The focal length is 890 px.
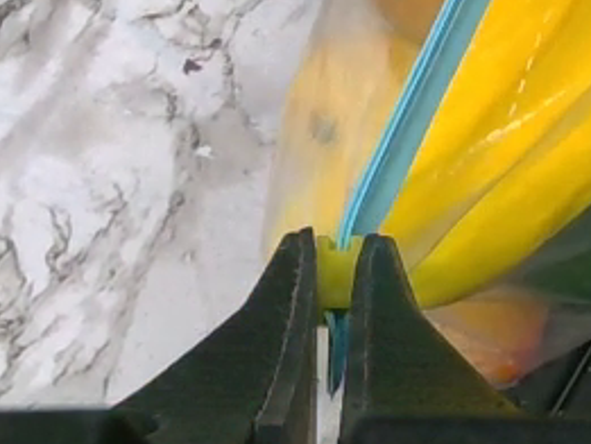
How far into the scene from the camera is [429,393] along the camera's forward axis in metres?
0.083

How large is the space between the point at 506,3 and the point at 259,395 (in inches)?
5.44

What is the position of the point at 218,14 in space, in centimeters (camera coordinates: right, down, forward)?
(-3.9, -10.7, 45.8)

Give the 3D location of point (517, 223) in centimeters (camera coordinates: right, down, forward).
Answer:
(4.9, 0.0, 19.2)

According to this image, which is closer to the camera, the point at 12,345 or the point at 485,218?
the point at 485,218

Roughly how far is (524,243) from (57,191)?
29.5cm

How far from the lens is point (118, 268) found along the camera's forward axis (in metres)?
0.429

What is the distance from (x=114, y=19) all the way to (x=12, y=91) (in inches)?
2.44

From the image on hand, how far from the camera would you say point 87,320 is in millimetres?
424

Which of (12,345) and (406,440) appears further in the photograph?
(12,345)

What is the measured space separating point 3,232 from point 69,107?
0.222ft

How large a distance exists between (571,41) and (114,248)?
0.284 metres

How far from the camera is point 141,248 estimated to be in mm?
431

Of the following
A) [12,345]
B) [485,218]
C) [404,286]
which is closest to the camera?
[404,286]

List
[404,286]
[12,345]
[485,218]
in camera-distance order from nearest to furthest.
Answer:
[404,286], [485,218], [12,345]

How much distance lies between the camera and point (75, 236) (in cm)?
43.4

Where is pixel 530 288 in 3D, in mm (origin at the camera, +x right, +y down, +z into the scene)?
(63, 18, 234)

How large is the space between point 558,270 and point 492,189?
5.7 cm

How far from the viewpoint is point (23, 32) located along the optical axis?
459 millimetres

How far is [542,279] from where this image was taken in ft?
0.765

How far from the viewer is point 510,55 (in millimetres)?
193

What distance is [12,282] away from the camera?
0.430 metres
